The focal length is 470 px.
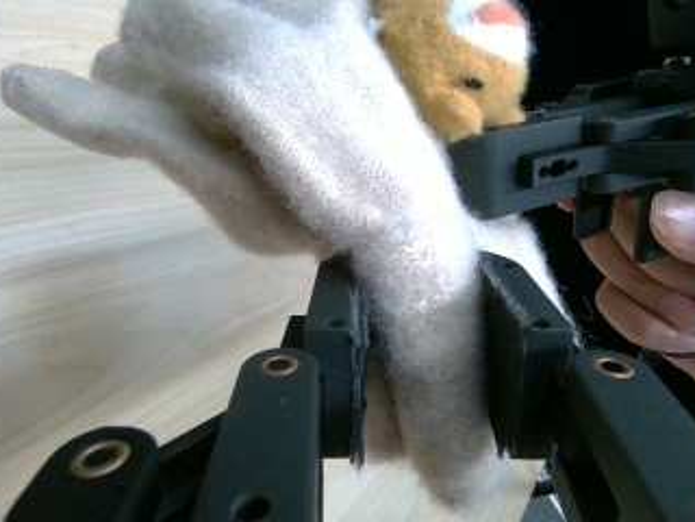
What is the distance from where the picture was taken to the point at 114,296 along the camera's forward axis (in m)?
0.242

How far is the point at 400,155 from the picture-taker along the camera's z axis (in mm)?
88

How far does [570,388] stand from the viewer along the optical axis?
6.7 cm

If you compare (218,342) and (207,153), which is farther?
(218,342)

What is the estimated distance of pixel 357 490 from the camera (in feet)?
0.887

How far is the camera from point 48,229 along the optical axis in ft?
0.785

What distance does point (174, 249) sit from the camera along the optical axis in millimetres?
277

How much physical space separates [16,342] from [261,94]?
0.187 metres

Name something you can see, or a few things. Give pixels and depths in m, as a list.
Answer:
- fuzzy glove (350,185): 0.087 m

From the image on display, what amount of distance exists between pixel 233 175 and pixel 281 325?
211 millimetres

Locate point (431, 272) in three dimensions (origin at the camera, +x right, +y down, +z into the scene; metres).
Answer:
(0.016, 0.002, 0.087)

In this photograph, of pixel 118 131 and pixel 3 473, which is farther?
pixel 3 473

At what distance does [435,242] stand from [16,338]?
0.662 feet

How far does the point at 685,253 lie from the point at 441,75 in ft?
0.317

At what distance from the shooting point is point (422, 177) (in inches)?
3.53

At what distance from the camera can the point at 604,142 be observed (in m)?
0.125

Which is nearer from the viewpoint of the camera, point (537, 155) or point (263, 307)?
point (537, 155)

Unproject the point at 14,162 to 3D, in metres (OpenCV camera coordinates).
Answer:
(-0.167, -0.050, 0.245)
